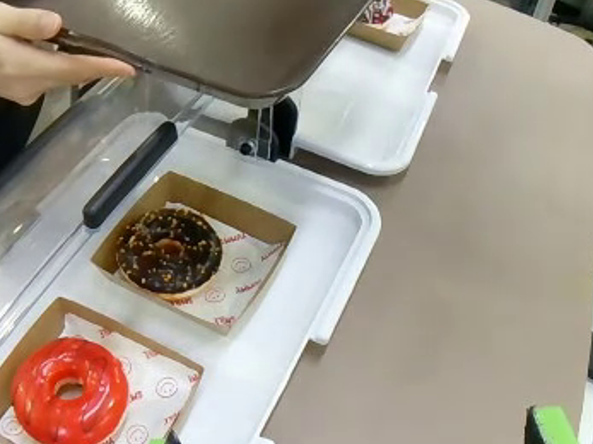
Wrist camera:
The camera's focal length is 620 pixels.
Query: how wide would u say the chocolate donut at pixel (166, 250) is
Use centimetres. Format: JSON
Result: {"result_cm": 9.4}
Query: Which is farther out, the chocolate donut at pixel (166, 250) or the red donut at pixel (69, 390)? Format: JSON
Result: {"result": "chocolate donut"}
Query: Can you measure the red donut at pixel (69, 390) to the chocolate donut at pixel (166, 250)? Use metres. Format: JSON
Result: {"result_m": 0.151}
